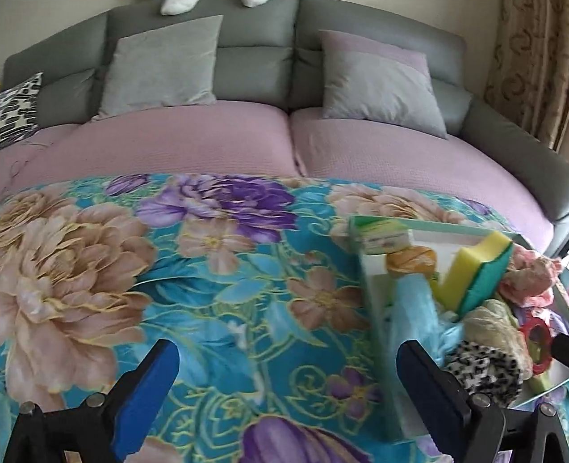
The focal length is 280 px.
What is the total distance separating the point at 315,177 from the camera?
0.496 metres

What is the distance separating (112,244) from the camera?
27.1 centimetres

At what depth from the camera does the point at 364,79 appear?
70.7 centimetres

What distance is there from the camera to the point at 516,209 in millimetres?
519

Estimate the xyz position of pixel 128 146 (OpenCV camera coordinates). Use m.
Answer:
(-0.323, -0.186, 0.490)

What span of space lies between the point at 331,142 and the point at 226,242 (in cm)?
39.0

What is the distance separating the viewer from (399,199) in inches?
15.72

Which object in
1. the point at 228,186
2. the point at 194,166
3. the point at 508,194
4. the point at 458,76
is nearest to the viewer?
the point at 228,186

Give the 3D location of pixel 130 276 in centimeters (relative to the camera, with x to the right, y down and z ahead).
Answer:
(-15.3, 4.1, 23.8)

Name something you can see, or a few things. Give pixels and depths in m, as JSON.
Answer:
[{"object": "scrunchie", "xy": [484, 370], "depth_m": 0.124}, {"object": "tray", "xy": [370, 299], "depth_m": 0.217}, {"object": "pink cover", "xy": [287, 146], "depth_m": 0.596}, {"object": "floral cloth", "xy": [109, 272], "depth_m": 0.239}]

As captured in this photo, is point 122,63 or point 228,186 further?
point 122,63

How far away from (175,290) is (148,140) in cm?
42.2

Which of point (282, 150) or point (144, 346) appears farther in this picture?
point (282, 150)

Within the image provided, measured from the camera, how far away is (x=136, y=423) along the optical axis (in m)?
0.063

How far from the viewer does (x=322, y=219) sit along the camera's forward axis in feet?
1.095

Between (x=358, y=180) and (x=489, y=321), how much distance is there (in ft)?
1.139

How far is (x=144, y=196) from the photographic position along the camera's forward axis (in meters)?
0.347

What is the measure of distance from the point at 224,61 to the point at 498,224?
0.914 meters
